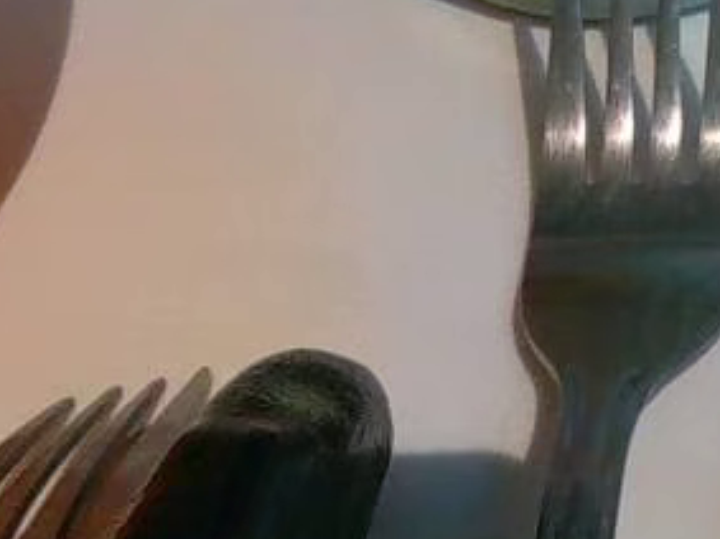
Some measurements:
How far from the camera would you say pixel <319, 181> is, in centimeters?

14.4

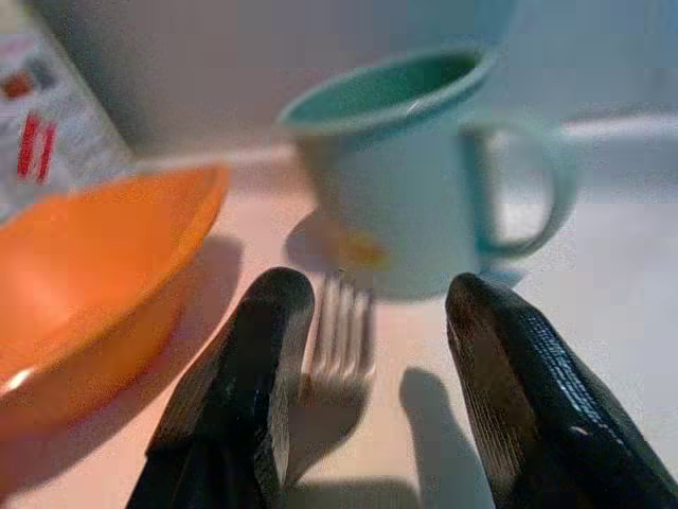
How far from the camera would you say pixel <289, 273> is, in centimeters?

9.6

